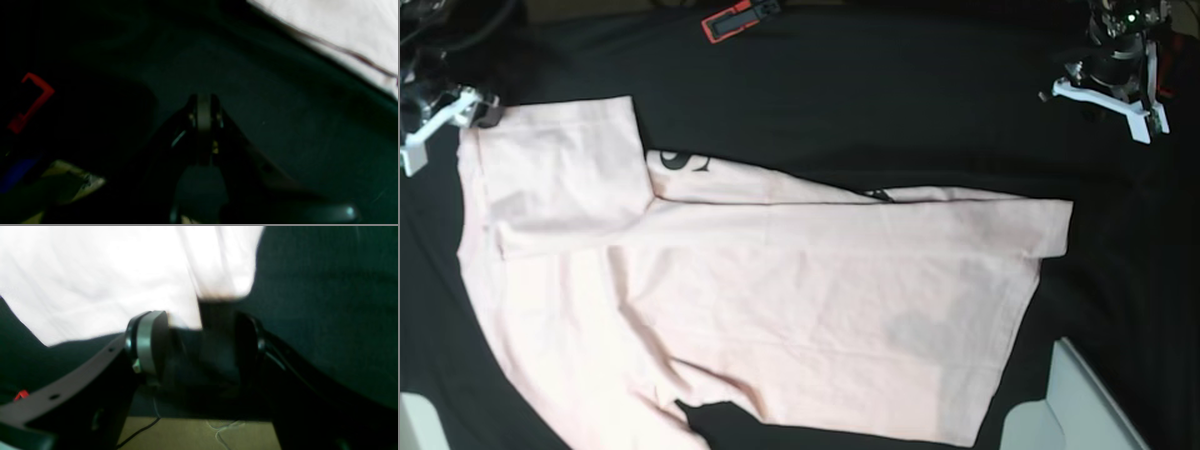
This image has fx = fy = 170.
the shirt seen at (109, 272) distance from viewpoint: 13 cm.
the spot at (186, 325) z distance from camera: 13 cm.
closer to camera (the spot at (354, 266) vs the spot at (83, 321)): The spot at (354, 266).
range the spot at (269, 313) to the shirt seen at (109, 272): 12 cm.
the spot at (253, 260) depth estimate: 11 cm.
